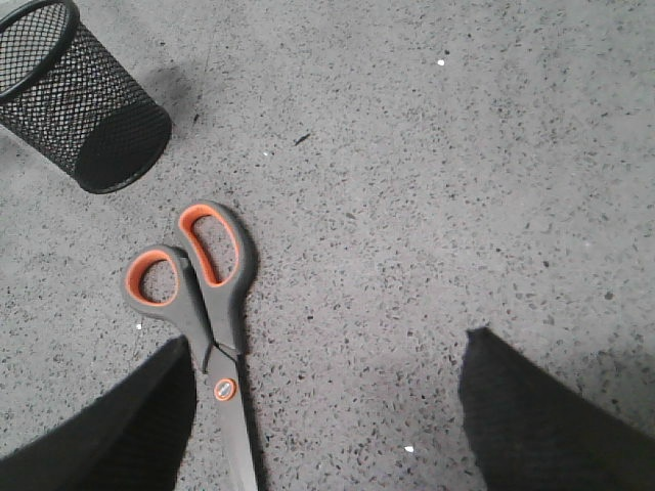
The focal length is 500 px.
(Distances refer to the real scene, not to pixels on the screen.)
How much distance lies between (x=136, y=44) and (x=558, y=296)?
1.340 feet

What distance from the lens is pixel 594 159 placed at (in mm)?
243

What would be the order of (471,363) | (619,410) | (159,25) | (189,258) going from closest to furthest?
1. (471,363)
2. (619,410)
3. (189,258)
4. (159,25)

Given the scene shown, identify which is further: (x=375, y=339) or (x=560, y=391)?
(x=375, y=339)

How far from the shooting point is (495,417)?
0.095m

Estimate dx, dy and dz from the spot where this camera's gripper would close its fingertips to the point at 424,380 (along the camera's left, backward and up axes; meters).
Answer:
(-0.040, -0.102, -0.032)

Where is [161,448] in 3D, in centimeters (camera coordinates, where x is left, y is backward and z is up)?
(3.1, -9.1, -3.9)

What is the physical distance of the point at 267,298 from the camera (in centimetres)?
26.9

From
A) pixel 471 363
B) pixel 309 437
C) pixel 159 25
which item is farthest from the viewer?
pixel 159 25

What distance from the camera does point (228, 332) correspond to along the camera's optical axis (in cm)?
25.5

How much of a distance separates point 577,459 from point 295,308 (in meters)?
0.201

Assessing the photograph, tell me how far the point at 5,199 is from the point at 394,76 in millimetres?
317

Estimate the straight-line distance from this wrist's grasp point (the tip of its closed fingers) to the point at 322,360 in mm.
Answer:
127

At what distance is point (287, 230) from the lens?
0.943ft

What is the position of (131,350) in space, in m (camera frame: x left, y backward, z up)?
(0.113, -0.284, -0.065)

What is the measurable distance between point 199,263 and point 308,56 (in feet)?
0.560

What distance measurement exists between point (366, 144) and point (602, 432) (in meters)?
0.240

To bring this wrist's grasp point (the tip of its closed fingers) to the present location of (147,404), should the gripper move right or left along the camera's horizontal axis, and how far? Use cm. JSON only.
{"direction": "left", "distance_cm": 3.2}

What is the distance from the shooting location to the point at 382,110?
0.307 metres

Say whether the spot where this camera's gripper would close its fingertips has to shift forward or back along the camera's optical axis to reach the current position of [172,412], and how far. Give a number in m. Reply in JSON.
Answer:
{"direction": "back", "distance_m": 0.021}

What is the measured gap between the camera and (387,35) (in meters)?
0.340

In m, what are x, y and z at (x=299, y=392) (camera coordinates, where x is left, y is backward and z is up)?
(0.015, -0.237, -0.074)

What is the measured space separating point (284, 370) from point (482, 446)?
0.154m

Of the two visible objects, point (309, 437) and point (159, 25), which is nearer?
point (309, 437)

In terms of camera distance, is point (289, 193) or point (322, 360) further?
point (289, 193)

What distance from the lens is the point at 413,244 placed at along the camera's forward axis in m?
0.254

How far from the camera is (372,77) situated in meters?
0.325
